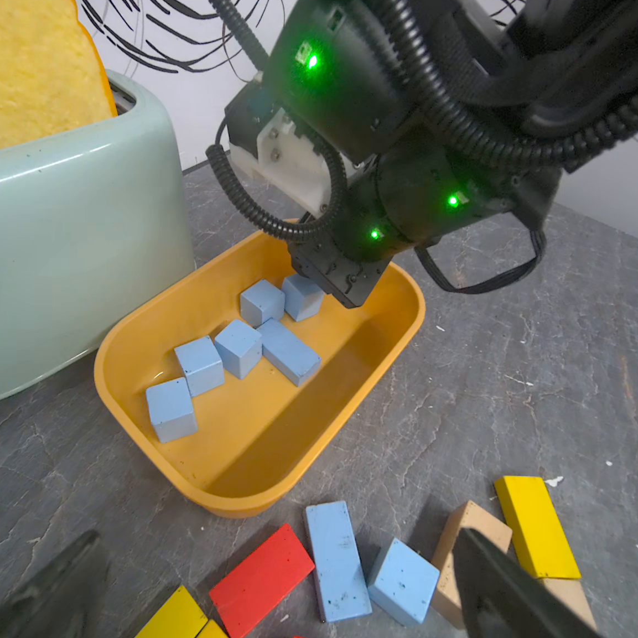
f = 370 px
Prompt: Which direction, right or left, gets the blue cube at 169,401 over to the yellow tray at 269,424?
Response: right

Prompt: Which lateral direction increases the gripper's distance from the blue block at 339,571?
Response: left

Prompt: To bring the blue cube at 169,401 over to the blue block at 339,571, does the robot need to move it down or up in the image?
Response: down

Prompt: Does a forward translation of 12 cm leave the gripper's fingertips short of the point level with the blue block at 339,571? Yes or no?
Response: no

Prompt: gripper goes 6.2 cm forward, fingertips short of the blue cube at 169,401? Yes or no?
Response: yes

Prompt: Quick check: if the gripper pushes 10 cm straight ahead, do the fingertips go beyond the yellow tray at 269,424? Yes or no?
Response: no

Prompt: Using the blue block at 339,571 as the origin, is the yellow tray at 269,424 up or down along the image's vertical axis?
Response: up

